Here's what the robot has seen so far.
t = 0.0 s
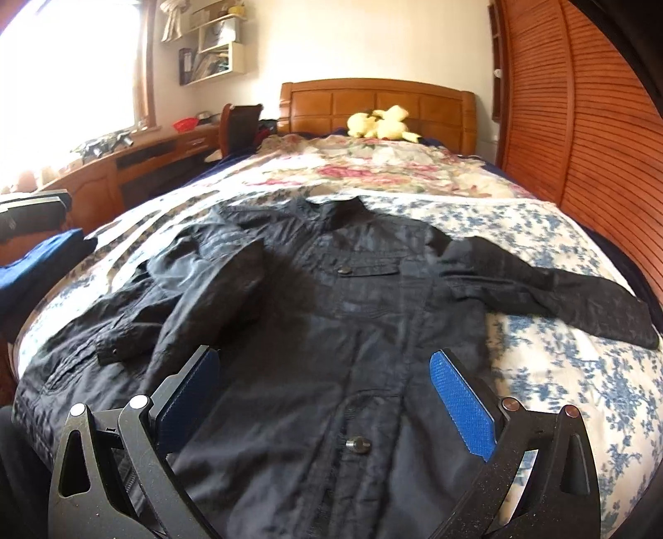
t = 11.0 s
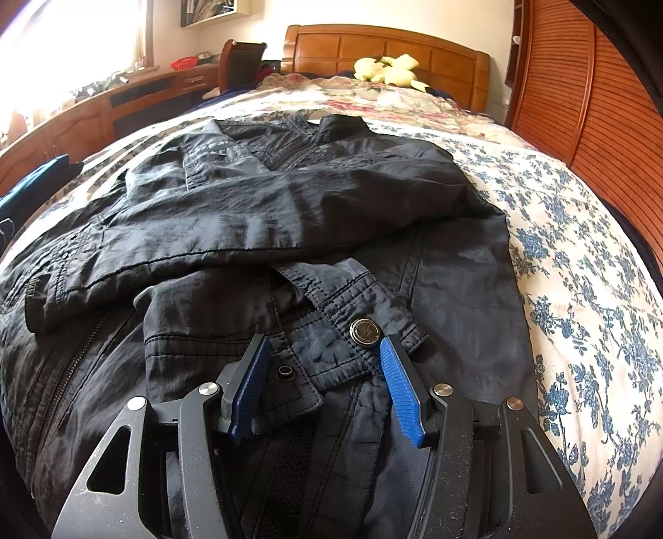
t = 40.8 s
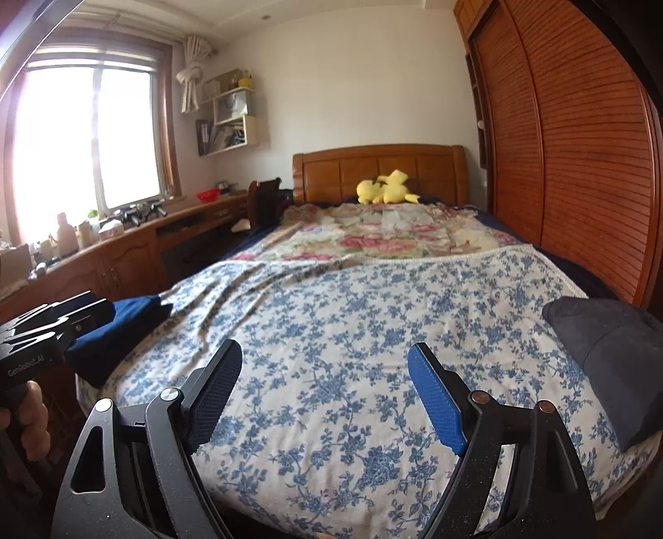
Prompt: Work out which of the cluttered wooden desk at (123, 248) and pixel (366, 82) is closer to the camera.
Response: the cluttered wooden desk at (123, 248)

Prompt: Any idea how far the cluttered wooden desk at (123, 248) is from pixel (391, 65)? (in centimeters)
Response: 233.4 cm

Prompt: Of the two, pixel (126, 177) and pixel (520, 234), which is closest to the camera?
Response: pixel (520, 234)

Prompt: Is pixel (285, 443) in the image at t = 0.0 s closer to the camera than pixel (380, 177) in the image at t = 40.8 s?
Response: yes

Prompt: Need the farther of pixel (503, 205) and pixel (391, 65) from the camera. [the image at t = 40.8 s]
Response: pixel (391, 65)

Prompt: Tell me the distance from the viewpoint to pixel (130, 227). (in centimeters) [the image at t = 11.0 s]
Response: 16.7 cm

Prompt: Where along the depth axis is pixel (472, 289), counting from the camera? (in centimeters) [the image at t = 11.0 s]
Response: 15.3 cm

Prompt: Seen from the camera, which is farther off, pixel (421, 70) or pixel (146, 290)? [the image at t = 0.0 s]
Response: pixel (421, 70)

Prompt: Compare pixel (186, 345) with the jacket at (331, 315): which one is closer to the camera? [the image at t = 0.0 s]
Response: pixel (186, 345)

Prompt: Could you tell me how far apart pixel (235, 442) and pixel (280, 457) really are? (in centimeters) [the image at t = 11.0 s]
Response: 2.8 cm

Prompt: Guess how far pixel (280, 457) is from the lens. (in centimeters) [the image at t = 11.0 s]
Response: 7.8 cm

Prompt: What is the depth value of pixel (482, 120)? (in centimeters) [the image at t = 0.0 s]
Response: 136.1 cm

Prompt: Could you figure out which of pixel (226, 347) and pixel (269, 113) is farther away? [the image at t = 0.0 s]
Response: pixel (269, 113)

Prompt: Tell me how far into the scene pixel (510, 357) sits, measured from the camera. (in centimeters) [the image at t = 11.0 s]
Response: 11.1 cm

